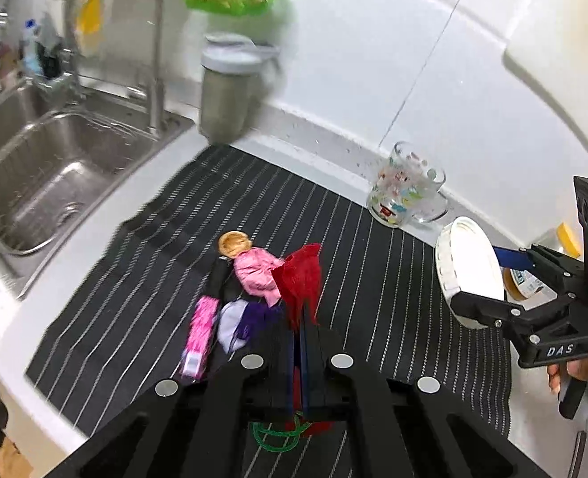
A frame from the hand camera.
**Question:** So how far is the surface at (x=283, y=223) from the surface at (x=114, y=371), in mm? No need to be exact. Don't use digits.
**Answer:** Two hundred sixty-six millimetres

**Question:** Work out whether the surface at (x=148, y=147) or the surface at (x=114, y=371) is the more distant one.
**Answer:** The surface at (x=148, y=147)

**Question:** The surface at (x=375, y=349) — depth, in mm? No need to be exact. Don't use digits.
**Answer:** Two hundred eighty-three millimetres

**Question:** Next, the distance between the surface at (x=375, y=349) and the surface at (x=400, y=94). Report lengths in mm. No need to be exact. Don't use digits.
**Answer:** Three hundred forty-eight millimetres

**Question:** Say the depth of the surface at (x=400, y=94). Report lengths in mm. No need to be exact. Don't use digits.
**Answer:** Three hundred thirty-nine millimetres

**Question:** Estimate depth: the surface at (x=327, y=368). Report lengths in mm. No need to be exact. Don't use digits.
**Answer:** Seventy millimetres

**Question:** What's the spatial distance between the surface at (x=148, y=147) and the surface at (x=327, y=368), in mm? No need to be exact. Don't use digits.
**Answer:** Four hundred thirty-two millimetres

